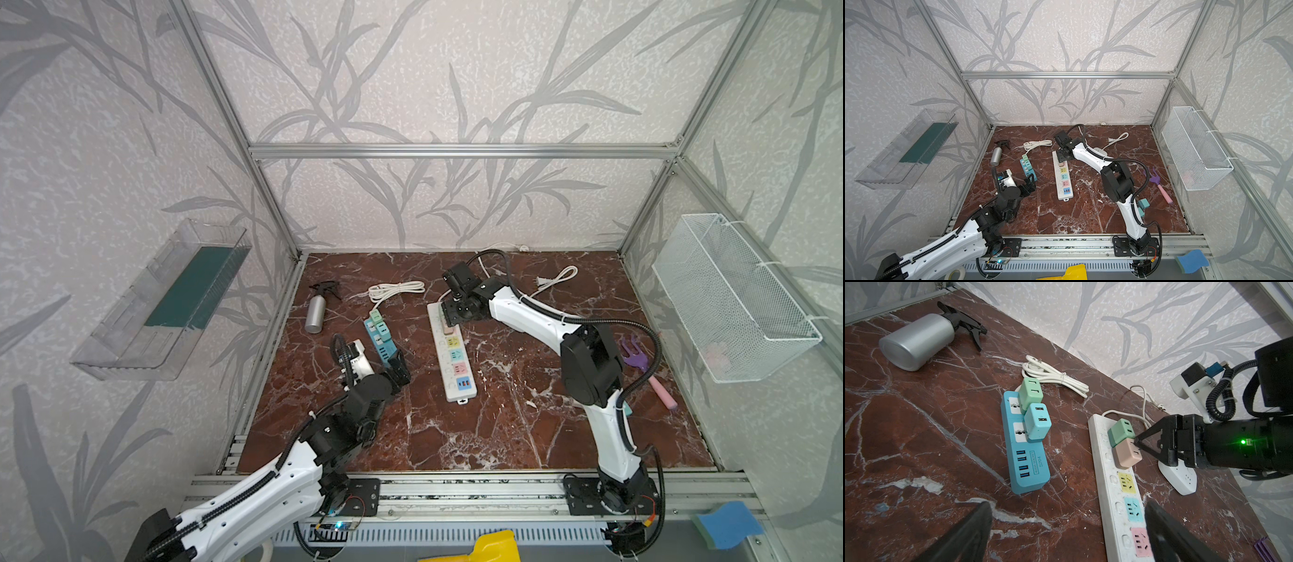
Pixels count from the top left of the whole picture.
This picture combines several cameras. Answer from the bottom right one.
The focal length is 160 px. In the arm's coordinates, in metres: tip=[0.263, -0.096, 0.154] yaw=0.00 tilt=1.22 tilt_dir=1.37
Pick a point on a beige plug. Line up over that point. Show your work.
Beige plug: pixel (1127, 453)
Going straight down, the gripper lands at: (1009, 540)
Offset right in the picture: about 0.165 m
Offset up in the picture: about 0.119 m
Picture right, in the arm's axes = (cos(yaw), sin(yaw)) = (cos(0.00), sin(0.00)) = (1.000, 0.000)
Picture up, in the arm's axes = (-sin(yaw), cos(yaw)) = (0.000, 1.000)
Move = offset right * picture right + offset up * picture up = 0.165 * (1.000, 0.000) + 0.119 * (0.000, 1.000) = (0.165, 0.119) m
New position = tip + move = (0.263, -0.096) + (0.165, 0.119) = (0.428, 0.023) m
Distance to move = sqrt(0.165^2 + 0.119^2) = 0.203 m
Lined up already (within 0.02 m)? 0.203 >= 0.02, so no
